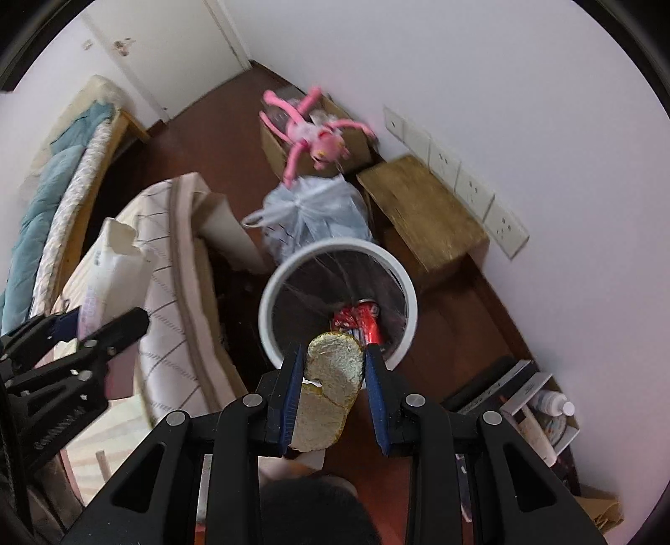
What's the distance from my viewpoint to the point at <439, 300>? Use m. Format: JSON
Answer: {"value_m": 0.622}
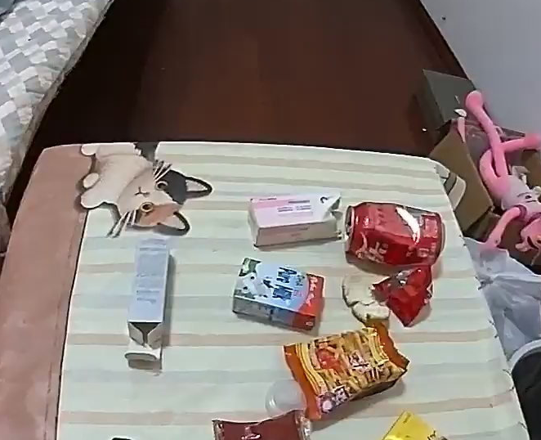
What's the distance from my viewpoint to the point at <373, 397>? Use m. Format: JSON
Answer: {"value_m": 0.470}
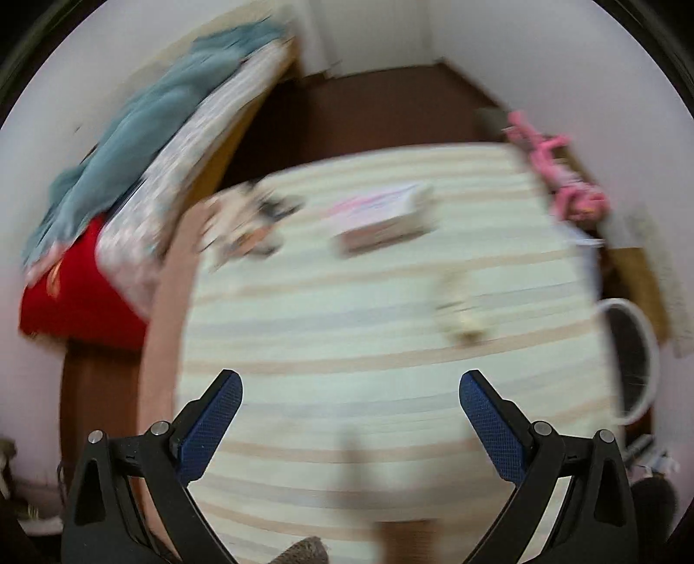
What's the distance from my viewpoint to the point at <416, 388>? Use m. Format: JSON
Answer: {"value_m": 0.212}
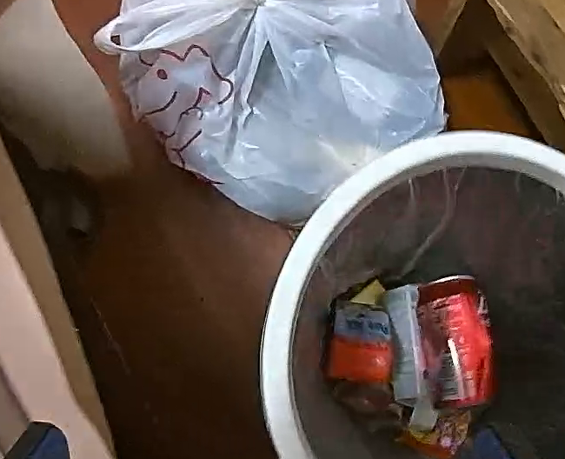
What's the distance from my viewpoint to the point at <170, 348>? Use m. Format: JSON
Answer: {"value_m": 0.524}
